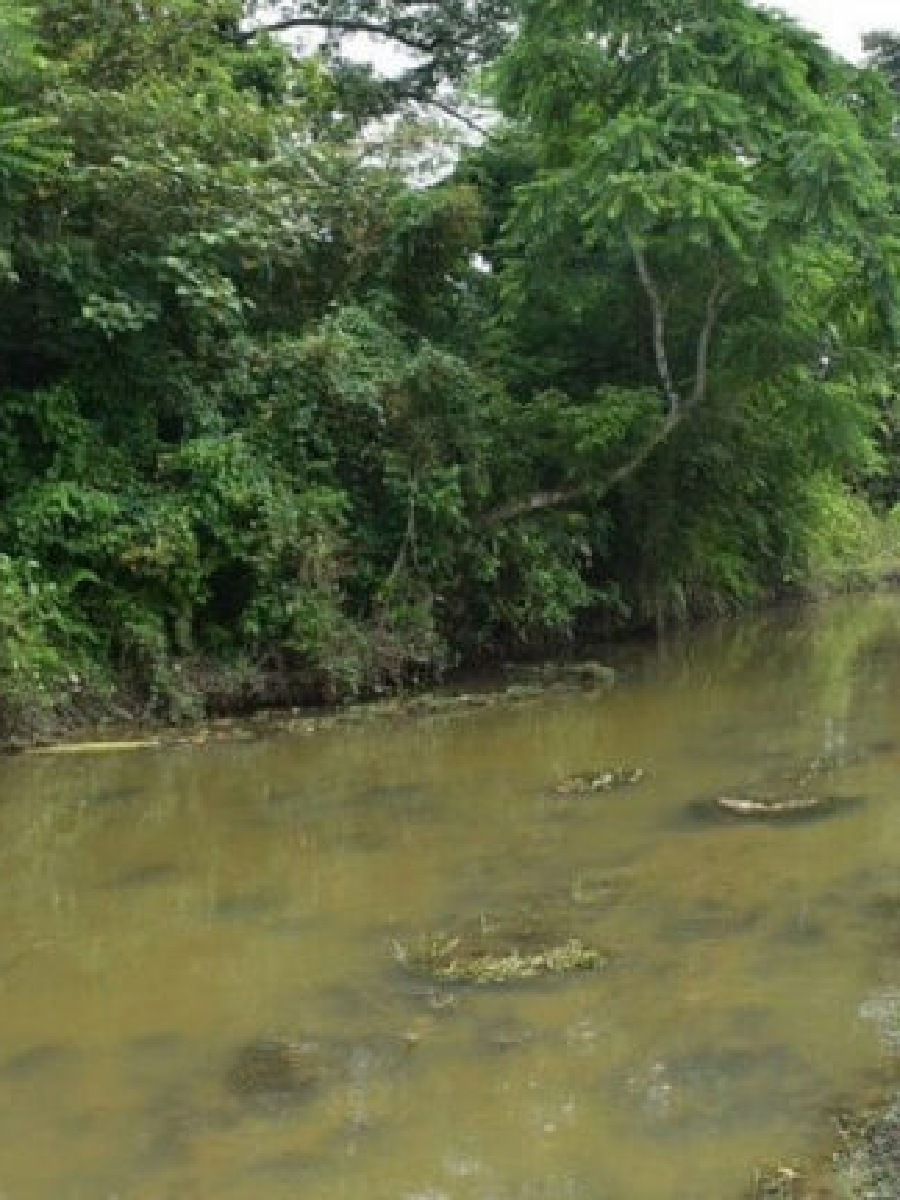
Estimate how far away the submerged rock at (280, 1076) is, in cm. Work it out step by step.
Endpoints: (225, 1073), (323, 1073)
Actual size ~ 34.2 cm
Apparent size = 323 - 225 = 98 px
Focal length ~ 1510 px
Depth = focal length * actual size / apparent size = 1510 * 34.2 / 98 = 527.0 cm
